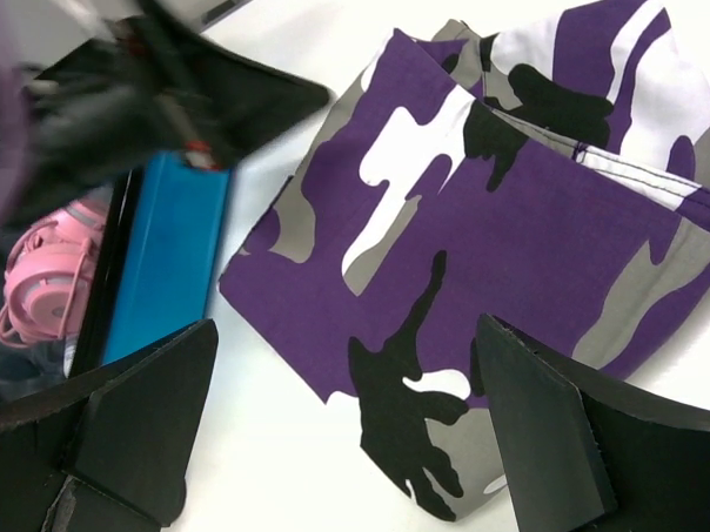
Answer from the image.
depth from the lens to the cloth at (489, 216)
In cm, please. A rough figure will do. 27 cm.
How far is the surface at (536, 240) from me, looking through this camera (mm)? 249 mm.
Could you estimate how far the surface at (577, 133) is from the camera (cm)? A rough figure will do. 25 cm.
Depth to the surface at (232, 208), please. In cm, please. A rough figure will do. 47 cm.
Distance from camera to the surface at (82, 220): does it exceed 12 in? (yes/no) Yes.
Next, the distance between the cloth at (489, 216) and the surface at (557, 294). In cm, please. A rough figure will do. 6 cm.
